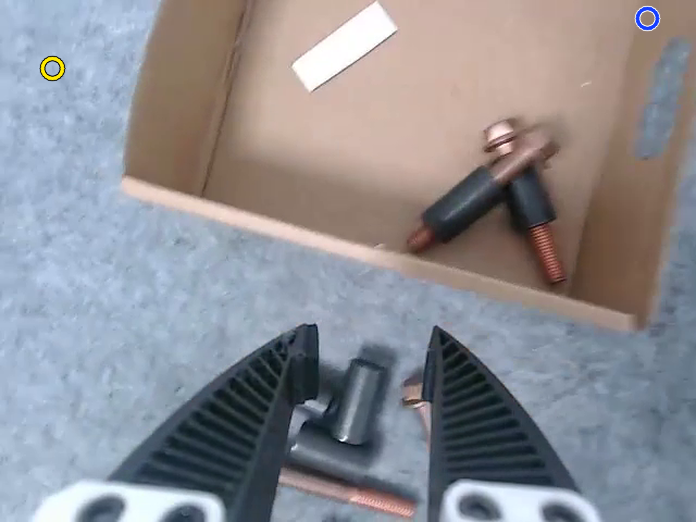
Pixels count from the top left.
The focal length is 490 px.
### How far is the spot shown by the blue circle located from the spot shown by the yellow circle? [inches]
11.7 in.

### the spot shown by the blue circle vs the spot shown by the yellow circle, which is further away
The spot shown by the yellow circle.

